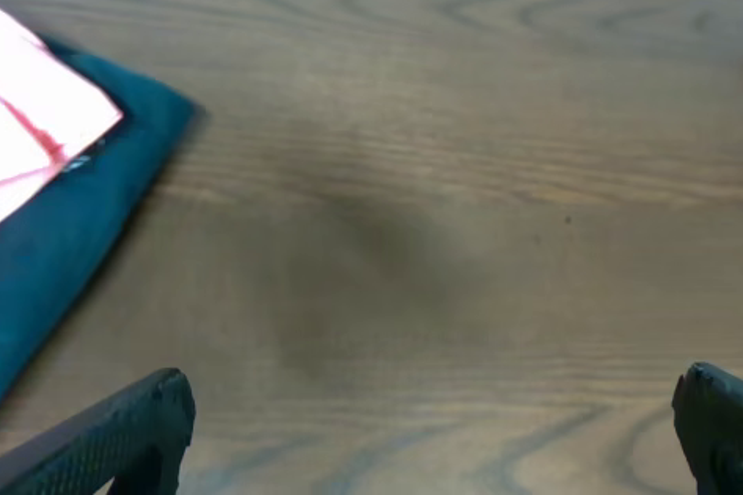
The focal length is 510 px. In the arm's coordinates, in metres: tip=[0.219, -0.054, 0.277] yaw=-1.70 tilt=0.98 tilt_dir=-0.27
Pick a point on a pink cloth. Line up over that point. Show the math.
Pink cloth: pixel (18, 112)
Spot straight below the gripper: (344, 466)
Error right in the picture ≈ -0.203 m
Error up in the picture ≈ 0.168 m
Picture right, in the arm's axes = (cos(yaw), sin(yaw)) = (cos(-1.70), sin(-1.70)) = (-0.129, -0.992)
Picture up, in the arm's axes = (-sin(yaw), cos(yaw)) = (0.992, -0.129)
Move = error right × picture right + error up × picture up = -0.203 × (-0.129, -0.992) + 0.168 × (0.992, -0.129) = (0.193, 0.180) m
Target = tip + move = (0.219, -0.054) + (0.193, 0.180) = (0.412, 0.126) m
Length of the move = √(0.193² + 0.180²) = 0.264 m
Lined up before the move (within 0.02 m)? 0.264 ≥ 0.02, so no
